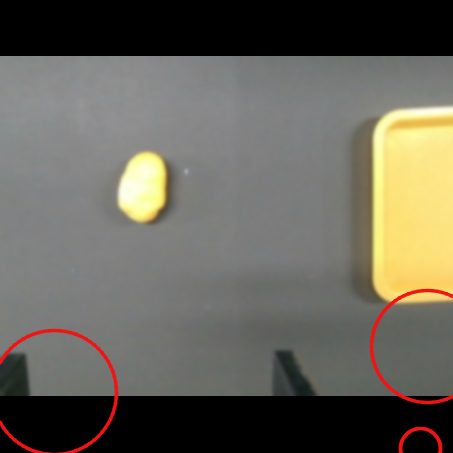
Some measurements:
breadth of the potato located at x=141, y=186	65 mm
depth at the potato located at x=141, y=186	542 mm
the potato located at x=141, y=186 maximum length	92 mm
